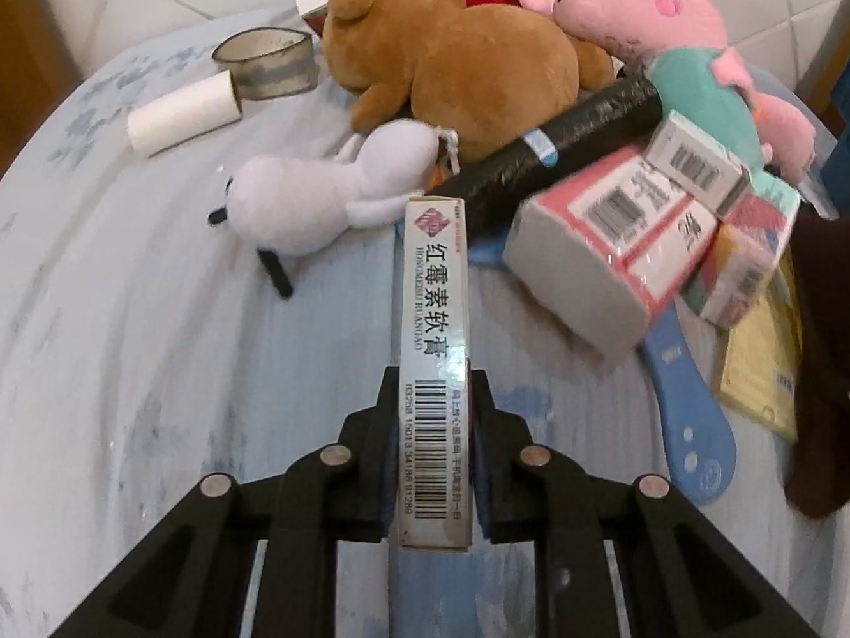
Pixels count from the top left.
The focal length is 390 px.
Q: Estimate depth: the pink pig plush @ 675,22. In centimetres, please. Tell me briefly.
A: The pink pig plush @ 675,22 sits 17.6 cm from the camera.
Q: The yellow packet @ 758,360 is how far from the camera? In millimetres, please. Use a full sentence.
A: Looking through the camera, the yellow packet @ 758,360 is about 190 mm away.
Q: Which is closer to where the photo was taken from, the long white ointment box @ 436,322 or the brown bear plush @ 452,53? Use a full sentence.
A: Between the long white ointment box @ 436,322 and the brown bear plush @ 452,53, the lens is nearest to the long white ointment box.
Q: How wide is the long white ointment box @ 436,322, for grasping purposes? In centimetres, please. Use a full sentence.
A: The width of the long white ointment box @ 436,322 is 1.7 cm.
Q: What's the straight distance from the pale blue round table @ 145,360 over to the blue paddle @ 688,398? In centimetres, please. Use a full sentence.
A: In the real scene, the pale blue round table @ 145,360 and the blue paddle @ 688,398 are separated by 31.9 cm, point to point.
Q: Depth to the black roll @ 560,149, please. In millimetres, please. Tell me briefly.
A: The depth of the black roll @ 560,149 is 184 mm.
